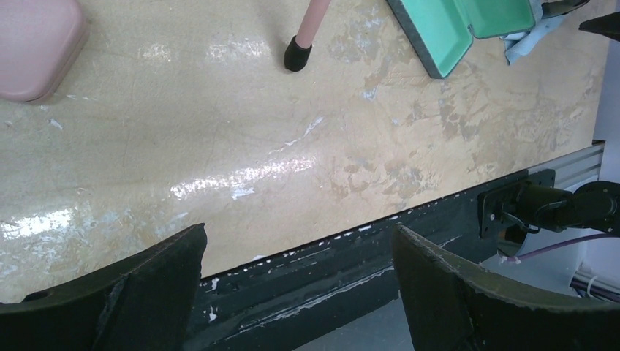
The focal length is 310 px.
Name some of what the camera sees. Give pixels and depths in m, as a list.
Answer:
- open case [446, 29]: 0.350 m
- pink case [33, 47]: 0.168 m

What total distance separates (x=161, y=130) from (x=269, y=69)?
0.327ft

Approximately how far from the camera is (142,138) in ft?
0.752

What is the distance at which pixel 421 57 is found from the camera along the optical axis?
34.3 cm

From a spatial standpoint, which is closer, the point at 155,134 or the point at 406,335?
the point at 155,134

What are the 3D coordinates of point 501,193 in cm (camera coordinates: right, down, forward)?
(27.7, 2.2, 46.2)

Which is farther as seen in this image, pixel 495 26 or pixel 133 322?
pixel 495 26

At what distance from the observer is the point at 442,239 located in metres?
0.423

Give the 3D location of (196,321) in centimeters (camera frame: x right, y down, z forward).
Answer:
(-10.4, 12.6, 27.4)

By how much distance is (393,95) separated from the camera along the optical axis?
338mm

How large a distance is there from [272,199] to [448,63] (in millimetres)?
249

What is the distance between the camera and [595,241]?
664mm

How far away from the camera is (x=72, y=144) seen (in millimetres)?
209

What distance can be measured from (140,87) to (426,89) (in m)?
0.291

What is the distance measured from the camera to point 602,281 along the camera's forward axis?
65.4 cm

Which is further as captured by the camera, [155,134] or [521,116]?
[521,116]

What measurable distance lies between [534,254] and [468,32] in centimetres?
41.6

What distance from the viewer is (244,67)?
0.836ft
